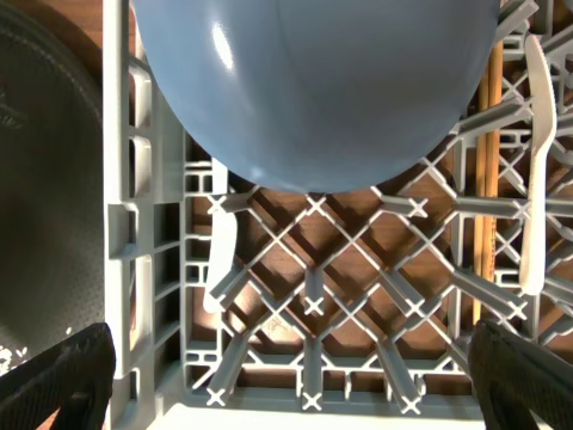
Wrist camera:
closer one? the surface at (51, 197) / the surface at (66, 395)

surface at (66, 395)

